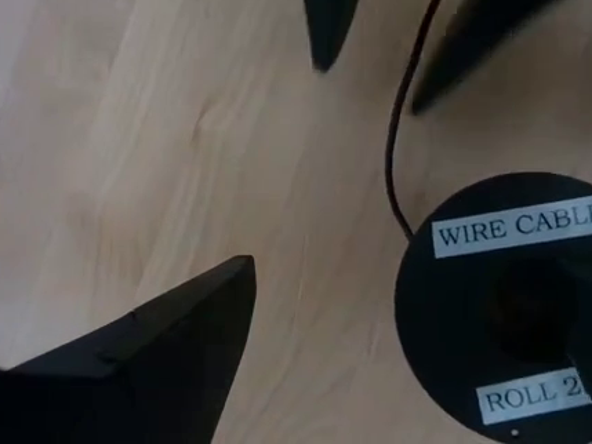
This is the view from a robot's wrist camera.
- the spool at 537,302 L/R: Right
